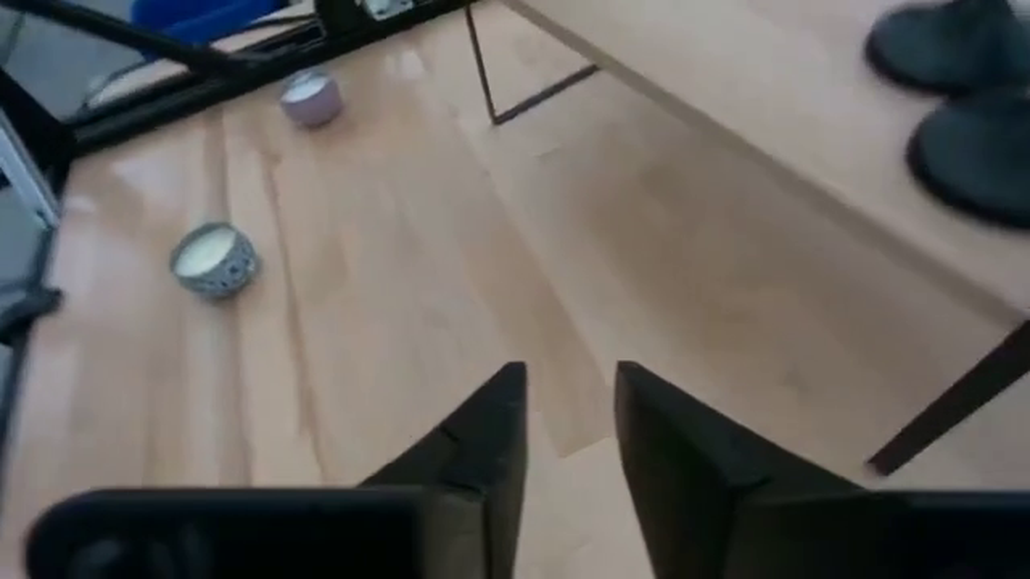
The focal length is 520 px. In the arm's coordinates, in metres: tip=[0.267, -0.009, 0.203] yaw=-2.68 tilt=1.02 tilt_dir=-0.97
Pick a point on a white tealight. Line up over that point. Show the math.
White tealight: pixel (205, 251)
Where the gripper would land: (629, 561)
Gap right in the image ≈ -0.312 m
Gap up in the image ≈ 0.231 m
Image right, in the arm's axes = (cos(yaw), sin(yaw)) = (cos(-2.68), sin(-2.68)) = (-0.895, -0.445)
Image up, in the arm's axes = (-sin(yaw), cos(yaw)) = (0.445, -0.895)
Move = gap right × image right + gap up × image up = -0.312 × (-0.895, -0.445) + 0.231 × (0.445, -0.895) = (0.382, -0.068) m
Target = tip + move = (0.267, -0.009) + (0.382, -0.068) = (0.649, -0.077) m
Length of the move = √(0.382² + (-0.068)²) = 0.388 m
Lined up to begin with (within 0.02 m)? 0.388 ≥ 0.02, so no
